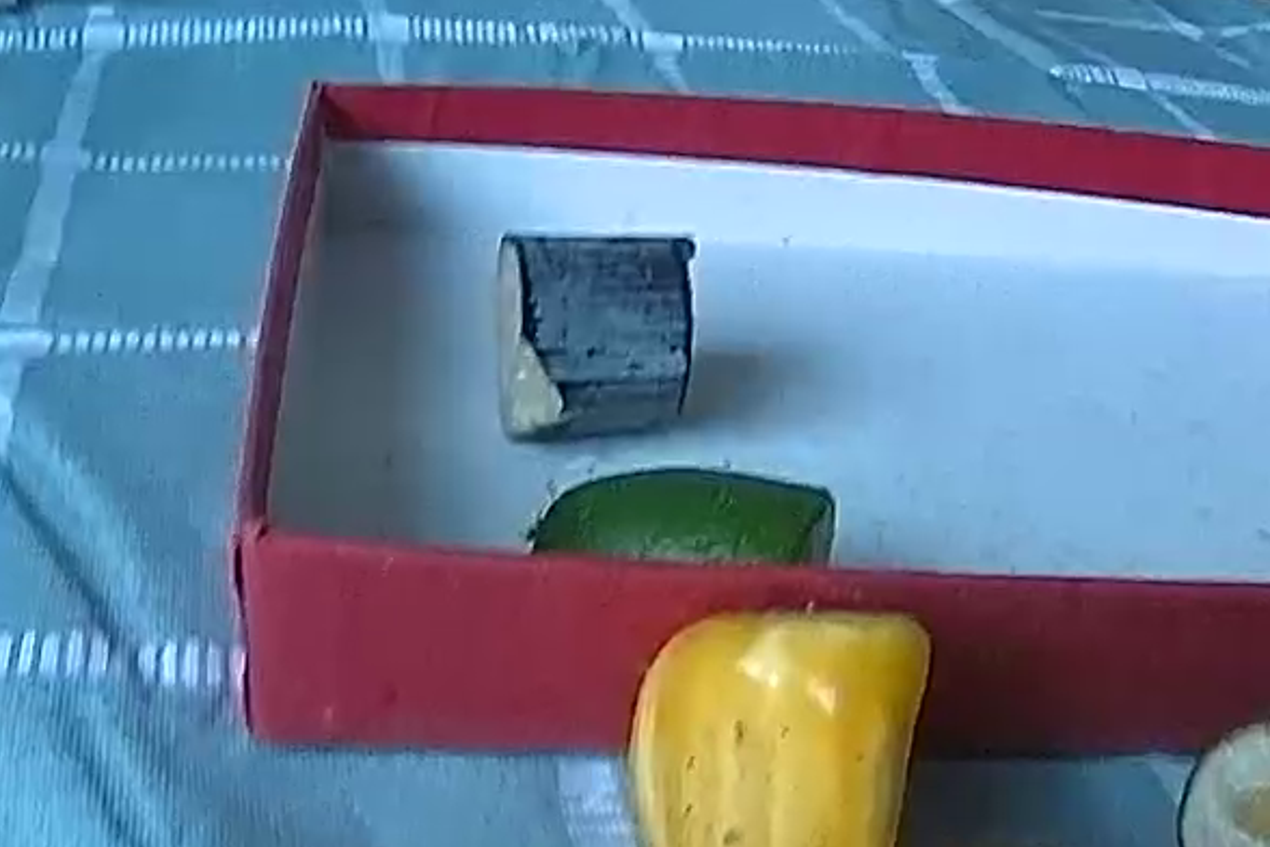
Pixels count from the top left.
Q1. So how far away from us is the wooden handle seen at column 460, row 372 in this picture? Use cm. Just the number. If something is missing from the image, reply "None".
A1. None

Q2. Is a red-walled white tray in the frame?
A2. yep

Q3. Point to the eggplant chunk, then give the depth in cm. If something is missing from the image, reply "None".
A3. column 597, row 335, 26.8 centimeters

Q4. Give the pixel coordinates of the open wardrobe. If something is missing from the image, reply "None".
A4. None

